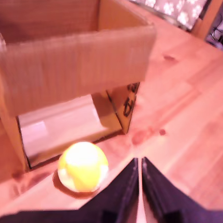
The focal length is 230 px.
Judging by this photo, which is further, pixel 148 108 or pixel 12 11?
pixel 148 108

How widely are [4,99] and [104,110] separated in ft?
0.53

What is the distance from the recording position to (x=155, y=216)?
3.23 inches

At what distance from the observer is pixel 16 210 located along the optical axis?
0.872ft

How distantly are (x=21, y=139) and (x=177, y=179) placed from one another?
20.4cm

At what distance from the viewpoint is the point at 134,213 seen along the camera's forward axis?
101mm

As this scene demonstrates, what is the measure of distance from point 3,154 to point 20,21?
0.17 m

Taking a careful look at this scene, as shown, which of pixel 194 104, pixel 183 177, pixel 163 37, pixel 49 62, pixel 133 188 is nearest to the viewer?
pixel 133 188

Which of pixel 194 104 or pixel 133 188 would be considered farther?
pixel 194 104

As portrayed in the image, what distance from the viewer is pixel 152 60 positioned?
0.51m

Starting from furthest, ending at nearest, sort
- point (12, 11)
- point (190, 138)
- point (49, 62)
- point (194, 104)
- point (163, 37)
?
point (163, 37)
point (194, 104)
point (190, 138)
point (12, 11)
point (49, 62)

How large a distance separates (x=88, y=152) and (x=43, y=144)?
0.245 feet

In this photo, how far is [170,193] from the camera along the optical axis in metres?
0.09

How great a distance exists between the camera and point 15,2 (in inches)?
10.31

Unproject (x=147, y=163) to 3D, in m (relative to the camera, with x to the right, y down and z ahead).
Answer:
(0.018, 0.027, 0.117)

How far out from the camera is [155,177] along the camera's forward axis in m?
0.10

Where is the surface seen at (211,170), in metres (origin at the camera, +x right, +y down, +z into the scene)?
(0.145, 0.085, 0.330)

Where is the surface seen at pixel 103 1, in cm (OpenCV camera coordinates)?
(-1.0, -14.0, 30.0)

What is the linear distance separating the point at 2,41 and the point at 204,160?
298mm

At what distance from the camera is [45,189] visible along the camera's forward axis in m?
0.29

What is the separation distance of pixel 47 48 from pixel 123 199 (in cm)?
15.3

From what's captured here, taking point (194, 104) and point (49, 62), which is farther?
point (194, 104)

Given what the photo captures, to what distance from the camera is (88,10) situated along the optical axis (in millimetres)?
310
